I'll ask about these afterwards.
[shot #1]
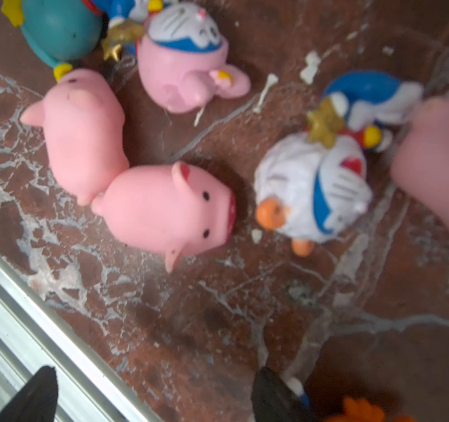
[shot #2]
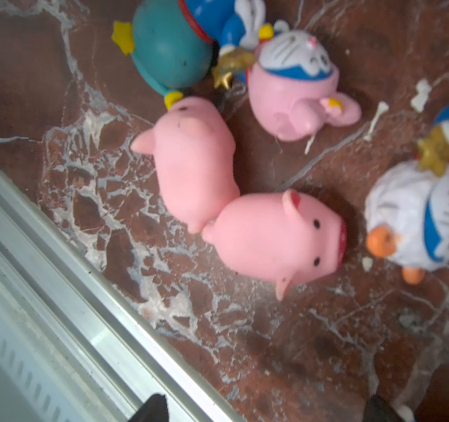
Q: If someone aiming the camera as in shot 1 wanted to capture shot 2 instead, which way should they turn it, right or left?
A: Left.
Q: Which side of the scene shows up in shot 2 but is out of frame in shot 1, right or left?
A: Left.
